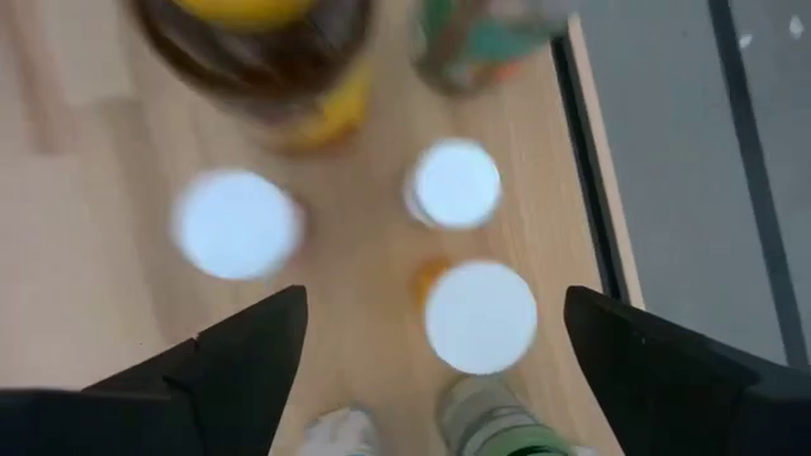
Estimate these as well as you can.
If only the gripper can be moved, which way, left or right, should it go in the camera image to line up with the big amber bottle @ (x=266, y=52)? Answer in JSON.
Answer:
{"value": "left"}
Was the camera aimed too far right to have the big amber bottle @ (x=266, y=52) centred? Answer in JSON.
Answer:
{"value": "yes"}
